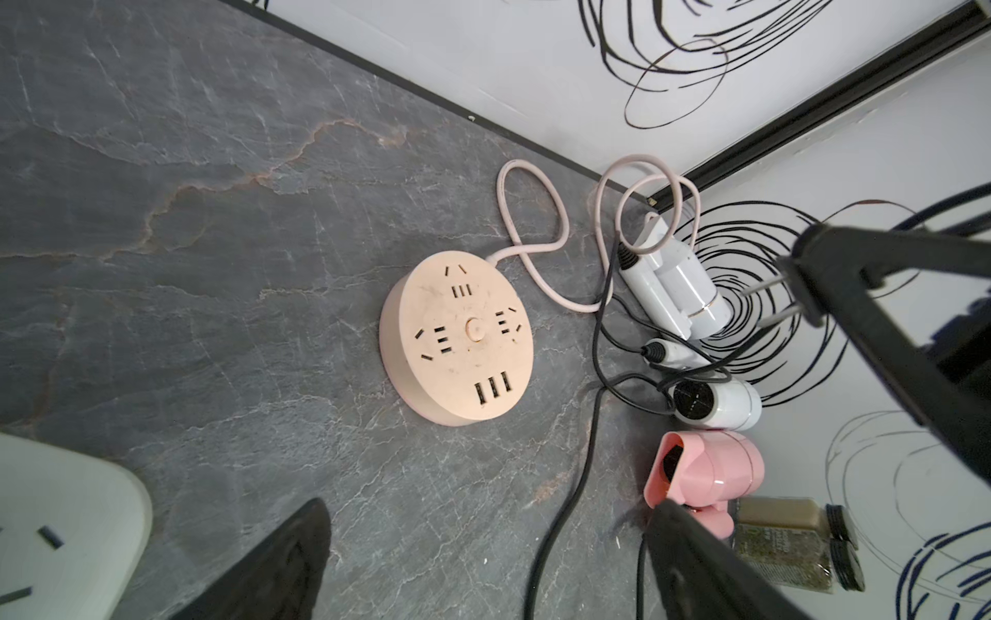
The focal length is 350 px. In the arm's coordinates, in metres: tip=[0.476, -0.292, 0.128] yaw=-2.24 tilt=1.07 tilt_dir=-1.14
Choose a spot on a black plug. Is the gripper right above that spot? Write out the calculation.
Black plug: at (804, 293)
Going straight down, the gripper lands at: (343, 498)
Error right in the image ≈ 0.094 m
Error up in the image ≈ 0.067 m
Image right, in the arm's axes = (cos(yaw), sin(yaw)) = (cos(-2.24), sin(-2.24)) = (-0.620, -0.784)
Image up, in the arm's axes = (-sin(yaw), cos(yaw)) = (0.784, -0.620)
Move = error right × image right + error up × image up = 0.094 × (-0.620, -0.784) + 0.067 × (0.784, -0.620) = (-0.006, -0.115) m
Goal = tip + move = (0.476, -0.292) + (-0.006, -0.115) = (0.470, -0.407) m
Length of the move = √((-0.006)² + (-0.115)²) = 0.115 m
Lined up (within 0.02 m)? 0.115 ≥ 0.02, so no
